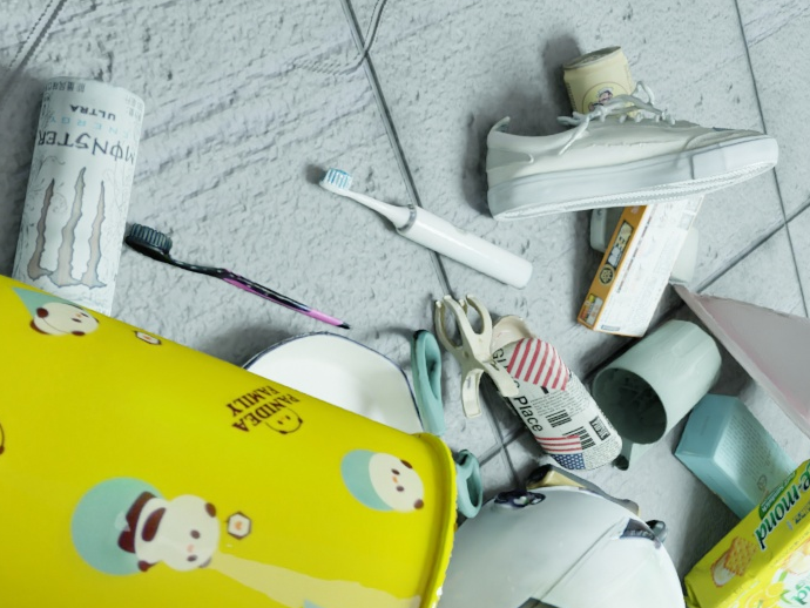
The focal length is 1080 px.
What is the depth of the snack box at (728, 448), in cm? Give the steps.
Opposite edges: (692, 409), (774, 491)
Real span across the line of sight ≈ 12.4 cm
Span in pixels = sqrt((774 - 692)^2 + (491 - 409)^2) = 116 px
Depth = focal length * real span / span in pixels = 1080 * 12.4 / 116 = 115.4 cm
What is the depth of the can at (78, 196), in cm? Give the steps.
Opposite edges: (96, 80), (60, 297)
Real span across the line of sight ≈ 13.2 cm
Span in pixels = sqrt((96 - 60)^2 + (297 - 80)^2) = 220 px
Depth = focal length * real span / span in pixels = 1080 * 13.2 / 220 = 64.8 cm
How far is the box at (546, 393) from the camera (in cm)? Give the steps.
Opposite edges: (493, 325), (601, 467)
Real span across the line of sight ≈ 15.3 cm
Span in pixels = sqrt((601 - 493)^2 + (467 - 325)^2) = 178 px
Depth = focal length * real span / span in pixels = 1080 * 15.3 / 178 = 92.8 cm
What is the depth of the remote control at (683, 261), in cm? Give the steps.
Opposite edges: (588, 229), (697, 258)
Real span across the line of sight ≈ 11.0 cm
Span in pixels = sqrt((697 - 588)^2 + (258 - 229)^2) = 113 px
Depth = focal length * real span / span in pixels = 1080 * 11.0 / 113 = 105.1 cm
